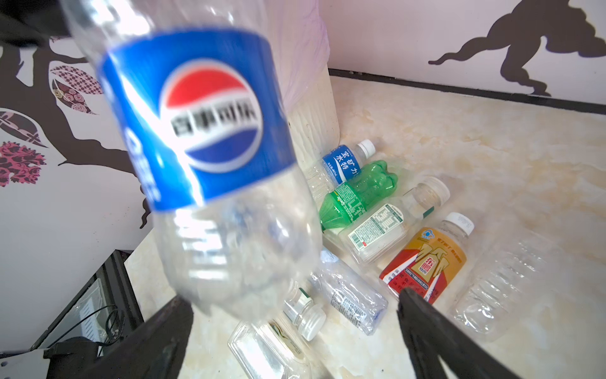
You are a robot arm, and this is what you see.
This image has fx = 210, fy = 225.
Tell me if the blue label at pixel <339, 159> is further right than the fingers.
Yes
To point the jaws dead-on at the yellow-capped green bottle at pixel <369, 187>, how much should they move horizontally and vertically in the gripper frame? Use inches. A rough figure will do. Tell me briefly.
Move 5 inches right and 3 inches down.
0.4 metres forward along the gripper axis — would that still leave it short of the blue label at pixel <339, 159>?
No
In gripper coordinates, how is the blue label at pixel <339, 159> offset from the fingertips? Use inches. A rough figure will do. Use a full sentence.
It's 3 inches right, 2 inches down and 11 inches forward in the gripper's frame.
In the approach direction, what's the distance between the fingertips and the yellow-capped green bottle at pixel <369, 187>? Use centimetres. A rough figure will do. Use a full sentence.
To be level with the yellow-capped green bottle at pixel <369, 187>, the gripper must still advance 23 centimetres.
